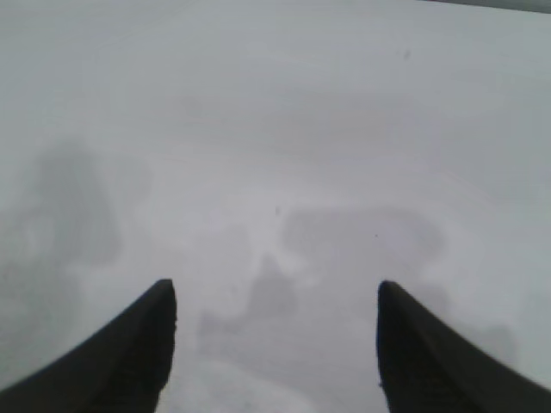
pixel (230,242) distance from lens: 276 millimeters
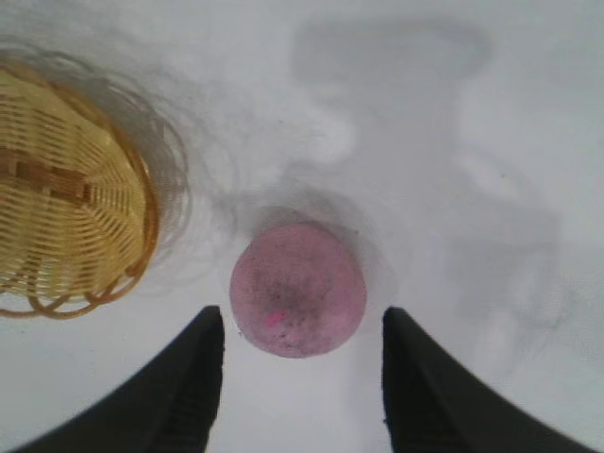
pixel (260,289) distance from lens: 208 millimeters
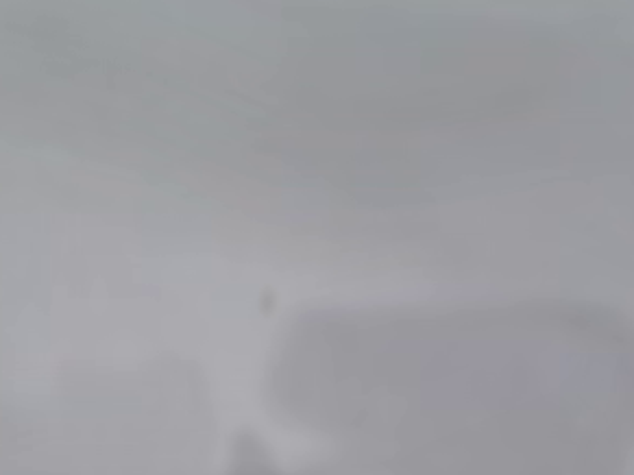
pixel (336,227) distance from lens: 275 millimeters
